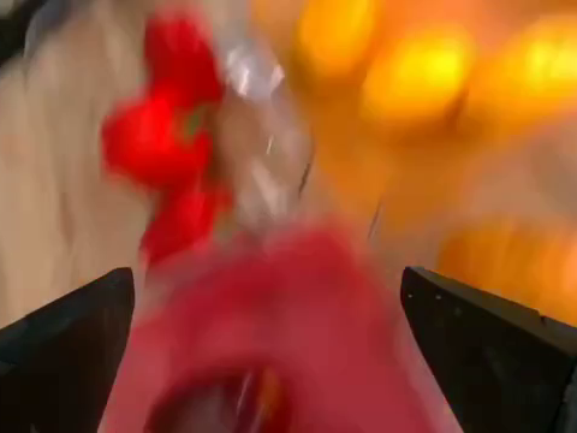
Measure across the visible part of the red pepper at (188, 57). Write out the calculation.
Actual size ≈ 5.0 cm
Opposite edges: (149, 70), (211, 50)
Size in the image = √((211 - 149)² + (70 - 50)²) = 65 px
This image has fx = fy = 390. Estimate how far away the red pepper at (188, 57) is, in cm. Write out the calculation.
Depth = focal length · actual size / size in the image = 390 · 5.0 / 65 = 30.0 cm
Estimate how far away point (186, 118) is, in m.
0.298
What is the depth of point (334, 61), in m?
0.272
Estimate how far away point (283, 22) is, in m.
0.335
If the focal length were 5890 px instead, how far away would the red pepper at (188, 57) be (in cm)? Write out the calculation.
Depth = focal length · actual size / size in the image = 5890 · 5.0 / 65 = 453.1 cm
